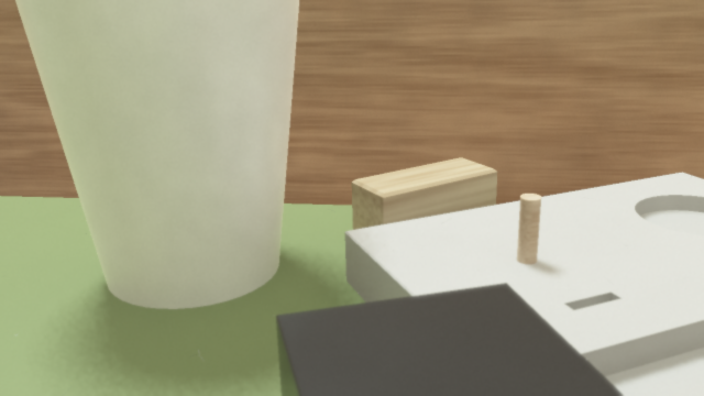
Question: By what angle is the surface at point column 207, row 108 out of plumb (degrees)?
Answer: 7

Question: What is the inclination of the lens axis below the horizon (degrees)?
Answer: 19

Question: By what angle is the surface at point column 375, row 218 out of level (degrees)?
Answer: 90

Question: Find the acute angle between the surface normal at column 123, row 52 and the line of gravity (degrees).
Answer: 83

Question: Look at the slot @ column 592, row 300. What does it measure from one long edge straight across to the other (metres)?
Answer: 0.004

